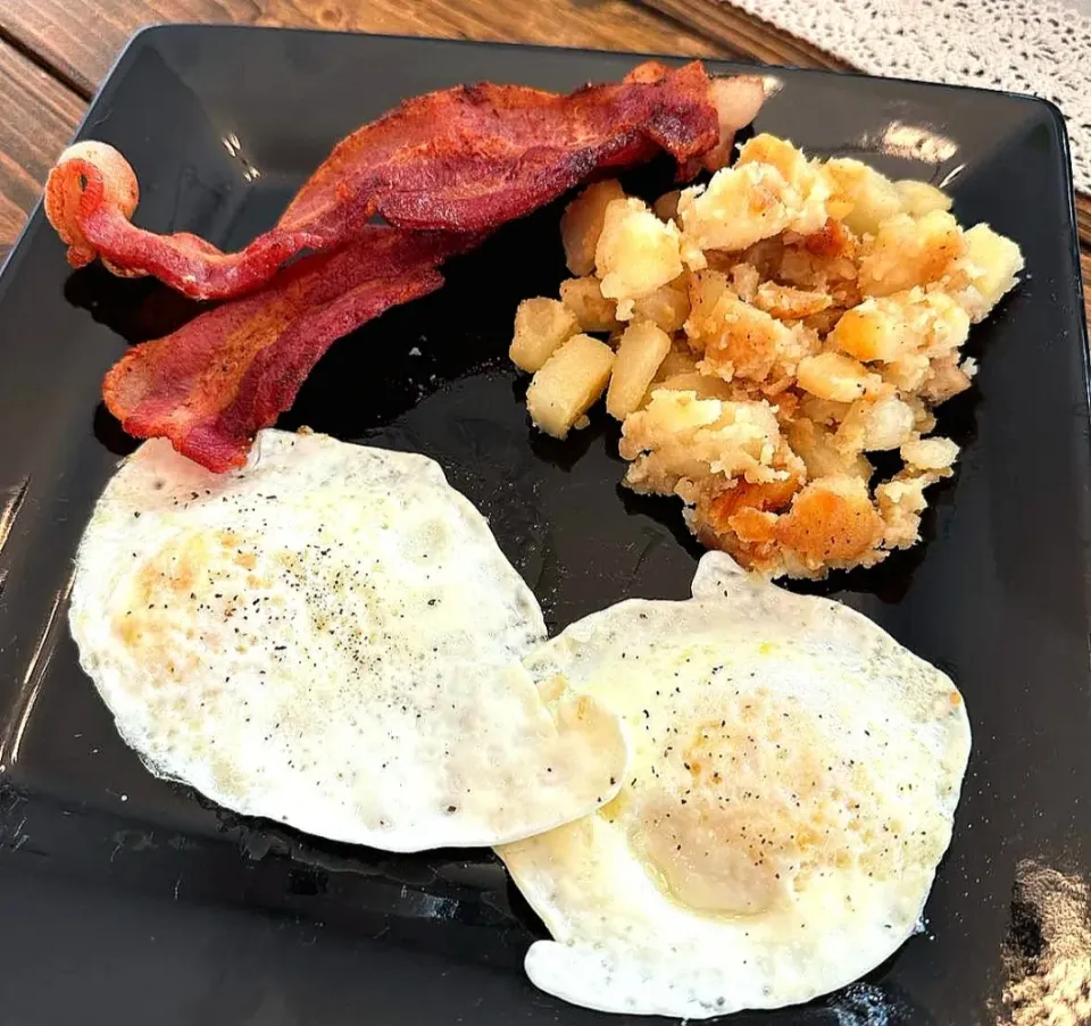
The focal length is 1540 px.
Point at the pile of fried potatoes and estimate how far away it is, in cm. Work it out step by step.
Location: (769, 349)
Edge pixels: (515, 322), (974, 367)
Size in the image = sqrt((974 - 515)**2 + (367 - 322)**2) = 461 px
Physical size ~ 10.7 cm
Distance from the camera = focal length * physical size / size in the image = 1540 * 10.7 / 461 = 35.7 cm
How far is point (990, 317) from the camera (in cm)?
38.2
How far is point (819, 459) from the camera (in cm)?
35.6
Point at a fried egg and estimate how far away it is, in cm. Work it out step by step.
Location: (333, 649)
Edge pixels: (92, 522), (610, 794)
Size in the image = sqrt((610 - 92)**2 + (794 - 522)**2) = 585 px
Physical size ~ 12.8 cm
Distance from the camera = focal length * physical size / size in the image = 1540 * 12.8 / 585 = 33.7 cm
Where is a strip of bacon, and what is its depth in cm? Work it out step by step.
Location: (415, 169)
Edge pixels: (68, 243), (761, 96)
Size in the image = sqrt((761 - 68)**2 + (243 - 96)**2) = 708 px
Physical size ~ 17.4 cm
Distance from the camera = focal length * physical size / size in the image = 1540 * 17.4 / 708 = 37.8 cm
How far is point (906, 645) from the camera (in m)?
0.347
